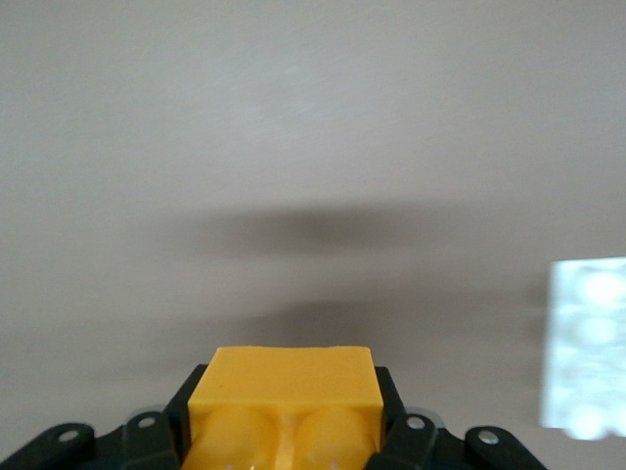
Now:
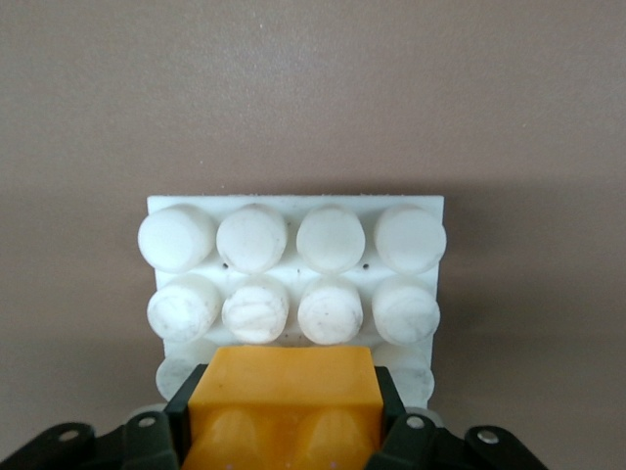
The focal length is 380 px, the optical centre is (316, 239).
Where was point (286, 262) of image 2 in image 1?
out of view
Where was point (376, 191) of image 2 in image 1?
out of view
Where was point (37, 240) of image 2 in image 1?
[467, 294]
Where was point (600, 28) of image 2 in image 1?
out of view
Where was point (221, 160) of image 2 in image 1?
[598, 236]
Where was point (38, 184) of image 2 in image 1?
[476, 257]
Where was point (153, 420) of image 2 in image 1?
on the gripper
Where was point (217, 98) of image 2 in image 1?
[602, 199]
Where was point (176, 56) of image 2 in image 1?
[581, 175]
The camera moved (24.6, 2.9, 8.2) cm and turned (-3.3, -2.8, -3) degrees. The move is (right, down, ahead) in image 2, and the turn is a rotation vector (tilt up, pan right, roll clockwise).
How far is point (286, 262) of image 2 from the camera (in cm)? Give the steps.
In image 1: out of view, so can't triangulate
Estimated depth ≈ 16.8 cm
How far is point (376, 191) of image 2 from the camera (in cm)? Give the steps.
In image 1: out of view, so can't triangulate
Estimated depth ≈ 16.6 cm
